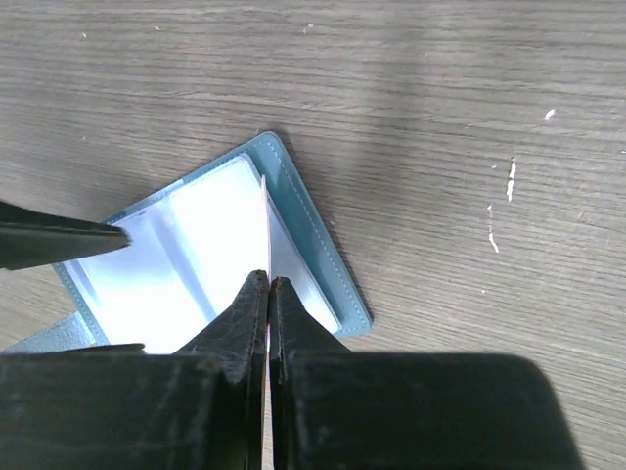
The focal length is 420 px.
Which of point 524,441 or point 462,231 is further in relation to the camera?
point 462,231

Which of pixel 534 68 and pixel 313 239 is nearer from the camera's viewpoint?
pixel 534 68

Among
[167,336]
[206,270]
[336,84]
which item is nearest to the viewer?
[336,84]

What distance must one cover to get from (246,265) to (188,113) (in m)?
0.08

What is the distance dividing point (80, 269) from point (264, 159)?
14.0 cm

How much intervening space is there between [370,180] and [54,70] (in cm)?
17.8

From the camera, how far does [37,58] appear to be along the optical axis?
215 mm

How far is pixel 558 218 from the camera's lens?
6.49 inches

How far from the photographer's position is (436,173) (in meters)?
0.17

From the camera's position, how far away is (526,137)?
0.16m

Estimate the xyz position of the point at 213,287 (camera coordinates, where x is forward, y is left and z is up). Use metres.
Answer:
(0.222, 0.053, -0.028)

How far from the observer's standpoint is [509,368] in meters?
0.04

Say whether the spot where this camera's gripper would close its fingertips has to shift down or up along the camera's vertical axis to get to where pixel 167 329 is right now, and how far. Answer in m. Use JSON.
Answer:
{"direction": "down", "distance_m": 0.038}

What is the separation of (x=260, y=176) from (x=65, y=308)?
19.4 centimetres

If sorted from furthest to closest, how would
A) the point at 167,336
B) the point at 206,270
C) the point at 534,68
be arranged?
the point at 167,336 > the point at 206,270 > the point at 534,68

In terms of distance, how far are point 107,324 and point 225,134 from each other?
0.15 metres

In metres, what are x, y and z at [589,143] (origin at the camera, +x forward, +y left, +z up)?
(0.153, -0.095, 0.032)

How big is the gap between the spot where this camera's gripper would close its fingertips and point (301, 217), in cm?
5.5

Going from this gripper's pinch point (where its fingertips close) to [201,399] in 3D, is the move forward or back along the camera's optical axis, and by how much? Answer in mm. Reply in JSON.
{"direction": "back", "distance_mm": 113}

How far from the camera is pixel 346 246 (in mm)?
197

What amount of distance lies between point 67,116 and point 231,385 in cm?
23.6

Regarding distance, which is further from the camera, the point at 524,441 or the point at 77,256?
the point at 77,256

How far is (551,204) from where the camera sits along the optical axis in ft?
0.54

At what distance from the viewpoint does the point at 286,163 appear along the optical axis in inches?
7.42

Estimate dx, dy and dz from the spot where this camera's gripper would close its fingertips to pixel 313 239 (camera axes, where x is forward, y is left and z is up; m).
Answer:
(0.050, -0.015, 0.015)

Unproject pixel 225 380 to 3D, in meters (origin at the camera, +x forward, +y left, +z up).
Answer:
(0.040, 0.009, -0.014)

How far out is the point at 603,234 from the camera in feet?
0.53
